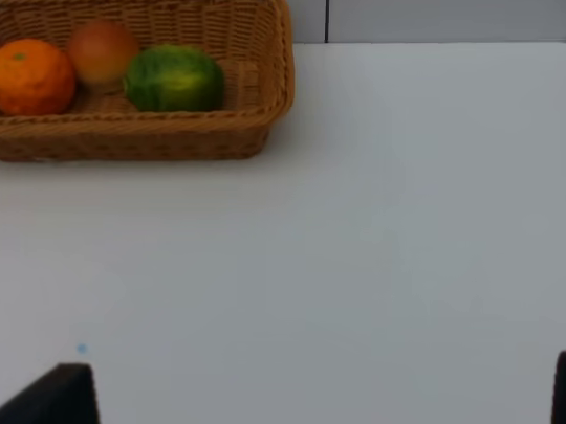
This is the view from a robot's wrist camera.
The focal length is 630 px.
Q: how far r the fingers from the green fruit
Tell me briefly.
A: The gap between the jaw tips and the green fruit is about 45.0 centimeters.
